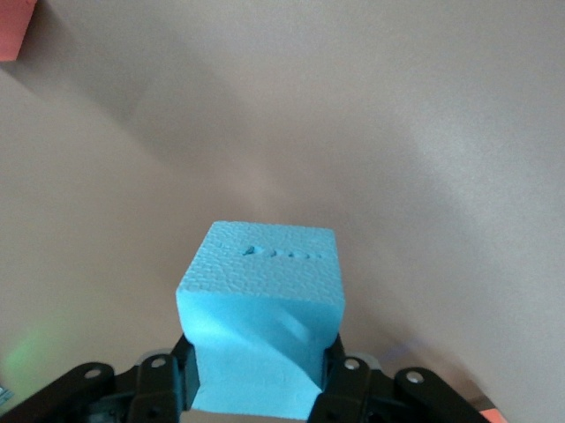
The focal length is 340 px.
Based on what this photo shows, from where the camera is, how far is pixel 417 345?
1.247ft

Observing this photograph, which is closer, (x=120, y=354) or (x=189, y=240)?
(x=189, y=240)

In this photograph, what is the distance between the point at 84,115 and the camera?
0.278m

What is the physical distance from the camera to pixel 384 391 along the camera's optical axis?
0.355ft

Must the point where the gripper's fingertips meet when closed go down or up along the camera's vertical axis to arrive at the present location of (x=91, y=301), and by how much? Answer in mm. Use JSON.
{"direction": "down", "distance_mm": 34}

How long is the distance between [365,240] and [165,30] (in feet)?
0.777

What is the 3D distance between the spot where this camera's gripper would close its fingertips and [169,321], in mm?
255

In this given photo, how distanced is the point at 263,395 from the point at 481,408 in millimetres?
420

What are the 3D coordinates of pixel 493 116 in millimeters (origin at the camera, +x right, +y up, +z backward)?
(159, 76, -260)

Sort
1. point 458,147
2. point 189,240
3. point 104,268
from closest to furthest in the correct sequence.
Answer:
1. point 458,147
2. point 189,240
3. point 104,268

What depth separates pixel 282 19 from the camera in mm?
238

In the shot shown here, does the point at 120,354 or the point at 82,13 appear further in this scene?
the point at 120,354

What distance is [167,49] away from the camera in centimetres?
25.1

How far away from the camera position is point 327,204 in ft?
0.995

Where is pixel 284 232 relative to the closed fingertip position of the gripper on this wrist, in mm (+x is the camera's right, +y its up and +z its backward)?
(10, 54, -2)

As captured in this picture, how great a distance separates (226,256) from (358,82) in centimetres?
18.1

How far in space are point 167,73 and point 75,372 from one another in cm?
22.0

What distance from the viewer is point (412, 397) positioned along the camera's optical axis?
98 millimetres

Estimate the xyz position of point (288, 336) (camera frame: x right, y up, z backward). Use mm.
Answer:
(1, -45, -126)

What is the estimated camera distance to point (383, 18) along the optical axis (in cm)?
23.4

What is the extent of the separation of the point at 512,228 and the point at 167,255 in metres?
0.325

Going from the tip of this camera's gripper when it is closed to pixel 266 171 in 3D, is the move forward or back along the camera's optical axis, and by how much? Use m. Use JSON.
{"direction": "forward", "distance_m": 0.128}

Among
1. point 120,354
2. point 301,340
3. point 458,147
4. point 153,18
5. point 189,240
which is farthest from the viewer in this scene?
point 120,354

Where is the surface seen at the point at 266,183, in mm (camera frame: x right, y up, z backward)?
(-17, 27, -297)

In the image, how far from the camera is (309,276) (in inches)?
5.23

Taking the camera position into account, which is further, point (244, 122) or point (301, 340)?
point (244, 122)

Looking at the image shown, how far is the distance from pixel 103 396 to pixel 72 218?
10.72 inches
